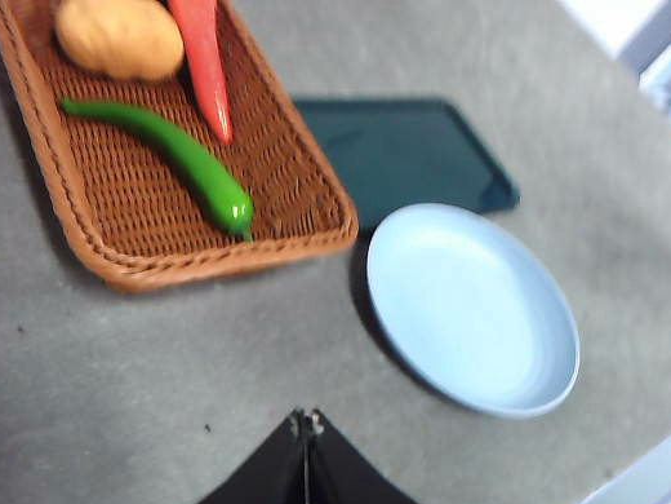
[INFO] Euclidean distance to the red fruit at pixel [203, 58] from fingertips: 41.3 cm
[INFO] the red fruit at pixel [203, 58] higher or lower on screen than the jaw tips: higher
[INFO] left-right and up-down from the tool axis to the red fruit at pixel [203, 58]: 8.2 cm left / 9.6 cm up
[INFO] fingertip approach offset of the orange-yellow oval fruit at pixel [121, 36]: 35.8 cm
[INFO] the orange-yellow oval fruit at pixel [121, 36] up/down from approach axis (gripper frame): 10.9 cm up
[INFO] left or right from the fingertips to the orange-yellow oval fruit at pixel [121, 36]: left
